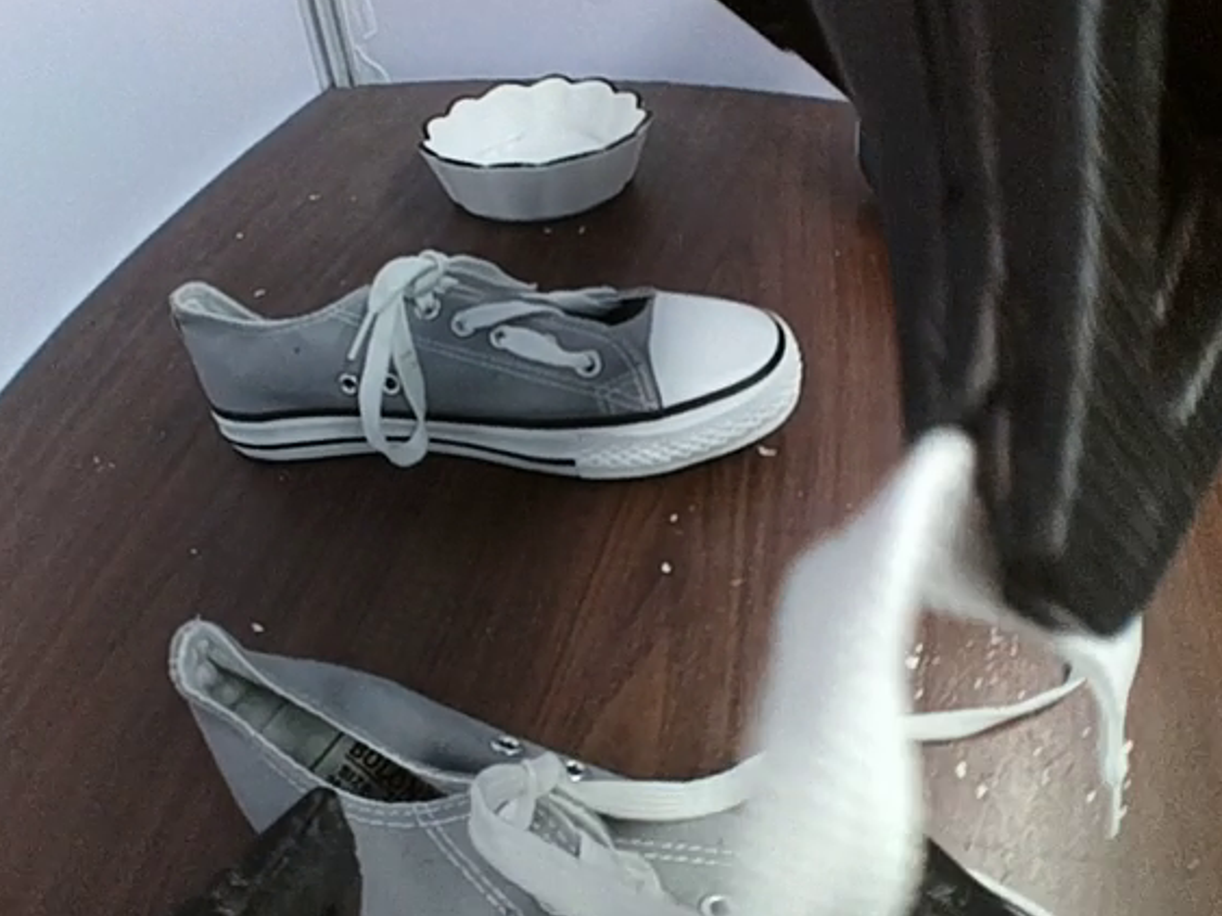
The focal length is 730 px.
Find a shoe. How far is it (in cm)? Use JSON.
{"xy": [448, 357], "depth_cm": 26.0}
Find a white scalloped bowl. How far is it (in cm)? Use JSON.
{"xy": [506, 142], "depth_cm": 46.5}
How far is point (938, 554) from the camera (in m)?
0.041
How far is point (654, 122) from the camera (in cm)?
49.8
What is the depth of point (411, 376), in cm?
25.2
